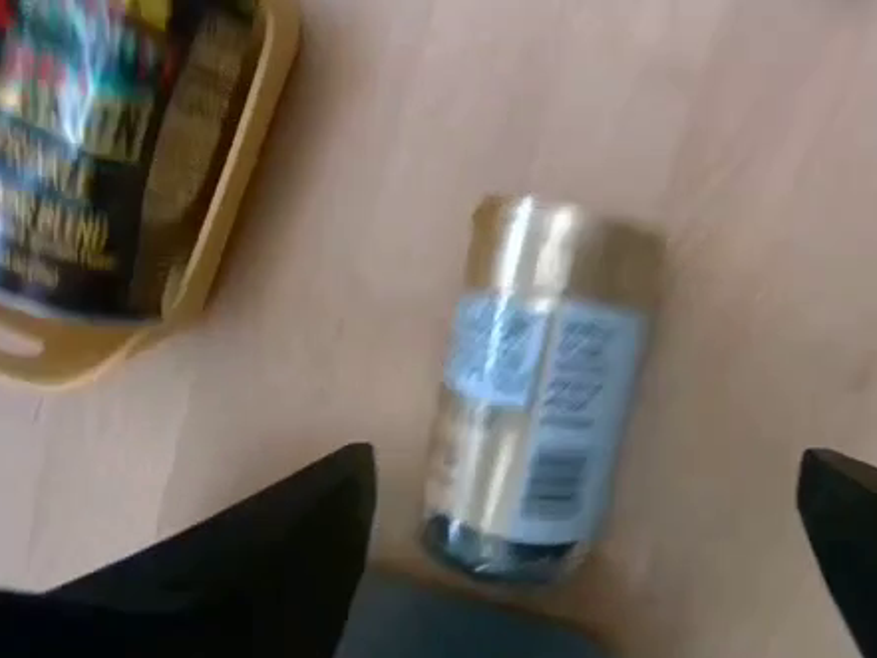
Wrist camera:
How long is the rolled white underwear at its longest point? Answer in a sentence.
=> I'd need a view that shows the rolled white underwear, and this one doesn't.
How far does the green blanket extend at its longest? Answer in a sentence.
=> I don't see a green blanket.
Do you see a loose jar anywhere? True or false?
=> true
